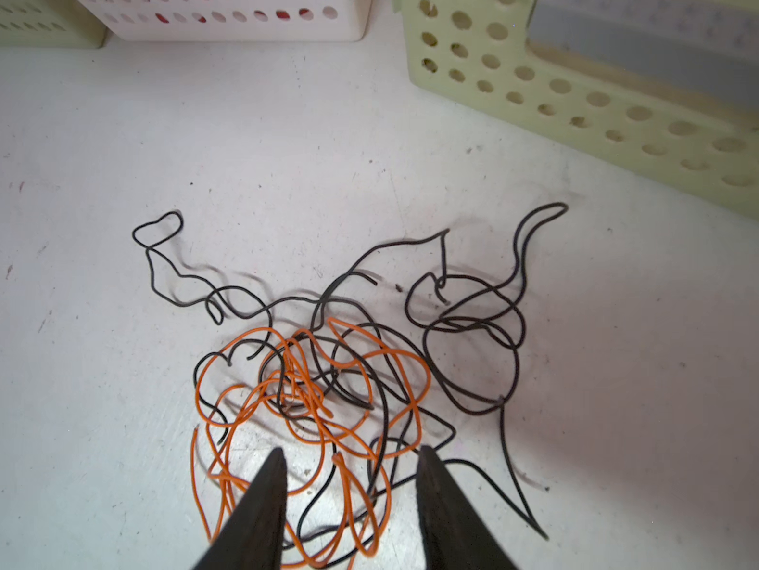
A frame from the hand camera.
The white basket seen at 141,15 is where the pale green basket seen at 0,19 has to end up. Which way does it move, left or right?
right
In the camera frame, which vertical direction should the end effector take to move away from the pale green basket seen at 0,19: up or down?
down
